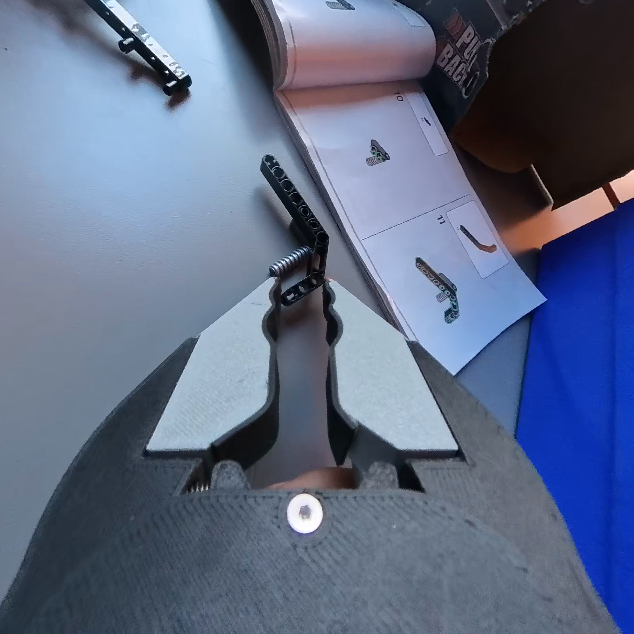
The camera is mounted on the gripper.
**Find the real distance, not the image one, between the bent black beam at [295, 201] and the metal spring at [290, 261]. Use a full sentence.**
In the real scene, the bent black beam at [295, 201] and the metal spring at [290, 261] are separated by 3 cm, point to point.

**What's the range from the camera to the bent black beam at [295, 201]? Use a full sentence.**
The distance from the camera to the bent black beam at [295, 201] is 15 cm.

**camera to the surface at [233, 49] distance pls
Use a full sentence.**
The camera is separated from the surface at [233, 49] by 17 cm.

